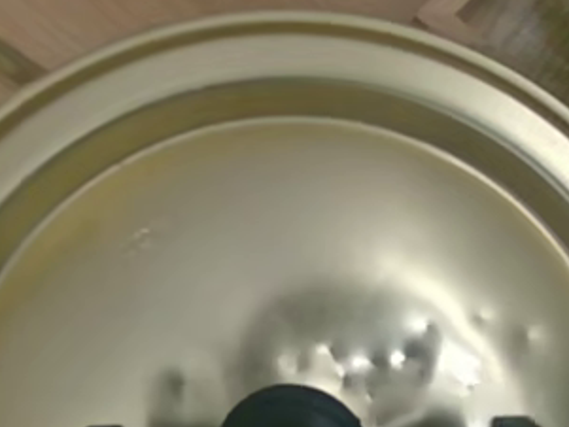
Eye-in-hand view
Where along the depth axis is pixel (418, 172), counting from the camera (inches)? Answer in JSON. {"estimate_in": 5.7}
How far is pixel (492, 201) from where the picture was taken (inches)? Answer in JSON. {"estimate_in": 5.6}
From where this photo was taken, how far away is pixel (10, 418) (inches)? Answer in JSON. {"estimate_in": 5.5}
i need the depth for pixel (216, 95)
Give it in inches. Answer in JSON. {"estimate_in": 5.7}
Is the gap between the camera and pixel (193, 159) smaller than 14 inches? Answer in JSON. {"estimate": true}
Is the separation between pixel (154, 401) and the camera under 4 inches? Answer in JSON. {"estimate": false}
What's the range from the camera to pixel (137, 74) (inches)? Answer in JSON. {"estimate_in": 5.6}
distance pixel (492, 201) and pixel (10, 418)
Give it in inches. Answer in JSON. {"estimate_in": 3.9}
